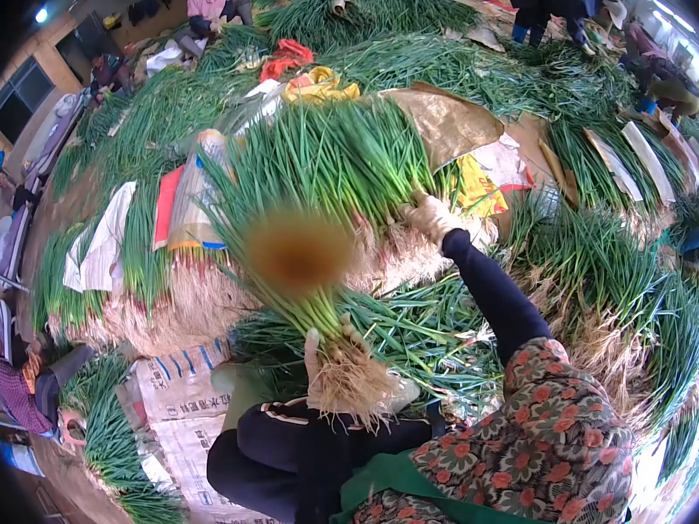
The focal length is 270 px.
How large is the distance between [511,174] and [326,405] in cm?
107.2

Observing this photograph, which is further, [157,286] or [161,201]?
[161,201]

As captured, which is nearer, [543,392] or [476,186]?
[543,392]

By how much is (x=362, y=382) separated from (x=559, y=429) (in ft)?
0.799

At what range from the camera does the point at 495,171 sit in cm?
92.4

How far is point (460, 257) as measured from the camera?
0.408m

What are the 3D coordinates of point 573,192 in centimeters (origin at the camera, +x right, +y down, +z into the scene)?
(95.8, -30.4, 82.6)

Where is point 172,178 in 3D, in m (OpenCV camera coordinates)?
(-0.669, -0.311, 0.810)

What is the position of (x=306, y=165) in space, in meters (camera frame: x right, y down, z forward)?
(-0.108, -0.239, 0.628)

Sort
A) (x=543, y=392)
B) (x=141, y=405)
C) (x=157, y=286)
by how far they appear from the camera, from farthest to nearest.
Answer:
(x=141, y=405)
(x=157, y=286)
(x=543, y=392)

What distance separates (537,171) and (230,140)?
4.039ft

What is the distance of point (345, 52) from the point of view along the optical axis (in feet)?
4.390

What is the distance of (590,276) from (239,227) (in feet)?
3.219

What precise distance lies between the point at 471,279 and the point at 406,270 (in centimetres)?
25.0

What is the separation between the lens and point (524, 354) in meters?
0.250

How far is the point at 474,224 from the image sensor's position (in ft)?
2.211

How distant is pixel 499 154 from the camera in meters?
0.952

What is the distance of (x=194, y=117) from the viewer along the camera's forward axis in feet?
3.909

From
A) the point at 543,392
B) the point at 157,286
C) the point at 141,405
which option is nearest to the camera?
the point at 543,392

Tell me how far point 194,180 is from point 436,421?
33.21 inches

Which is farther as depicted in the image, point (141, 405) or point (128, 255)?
point (141, 405)

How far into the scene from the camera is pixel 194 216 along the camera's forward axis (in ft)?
2.032

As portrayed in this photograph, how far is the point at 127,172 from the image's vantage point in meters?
1.172
